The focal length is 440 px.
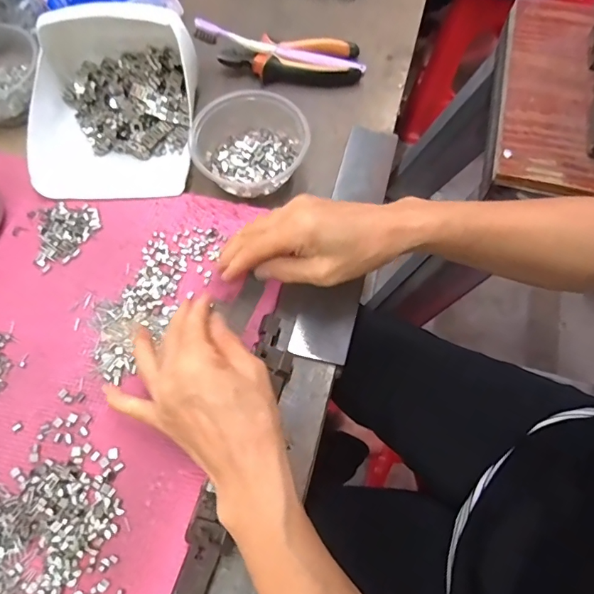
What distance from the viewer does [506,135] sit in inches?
19.80

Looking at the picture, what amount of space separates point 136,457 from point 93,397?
0.061 metres

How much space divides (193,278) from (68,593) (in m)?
0.245

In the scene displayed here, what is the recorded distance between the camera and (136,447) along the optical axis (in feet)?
1.110

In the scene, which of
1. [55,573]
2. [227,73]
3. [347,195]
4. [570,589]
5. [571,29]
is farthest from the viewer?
[571,29]

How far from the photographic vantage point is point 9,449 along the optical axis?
13.36 inches

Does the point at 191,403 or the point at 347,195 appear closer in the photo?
the point at 191,403

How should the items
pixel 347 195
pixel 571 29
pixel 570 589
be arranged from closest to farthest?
pixel 570 589 → pixel 347 195 → pixel 571 29

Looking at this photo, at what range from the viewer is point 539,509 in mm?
334

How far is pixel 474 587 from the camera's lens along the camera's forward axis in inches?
13.49

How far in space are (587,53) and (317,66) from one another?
0.349 m

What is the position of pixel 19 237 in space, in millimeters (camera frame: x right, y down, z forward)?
(-258, -55, 410)

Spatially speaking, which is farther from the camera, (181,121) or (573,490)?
(181,121)

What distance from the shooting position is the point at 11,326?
37.5cm

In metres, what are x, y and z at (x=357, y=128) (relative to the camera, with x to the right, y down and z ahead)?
(0.061, -0.171, 0.449)

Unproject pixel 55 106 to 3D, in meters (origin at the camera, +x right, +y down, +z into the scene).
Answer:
(-0.243, -0.192, 0.444)

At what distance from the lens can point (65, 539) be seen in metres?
0.311

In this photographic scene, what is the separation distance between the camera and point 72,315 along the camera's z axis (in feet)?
1.246

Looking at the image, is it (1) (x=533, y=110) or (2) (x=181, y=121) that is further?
(1) (x=533, y=110)

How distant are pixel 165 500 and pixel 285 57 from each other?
44.1cm

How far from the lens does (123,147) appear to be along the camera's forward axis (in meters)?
0.439

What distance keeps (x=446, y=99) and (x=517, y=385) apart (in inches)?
38.45

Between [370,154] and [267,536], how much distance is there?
34.7 centimetres
